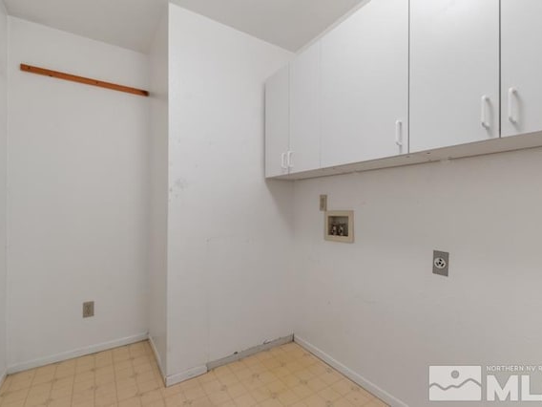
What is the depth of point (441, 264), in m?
1.329
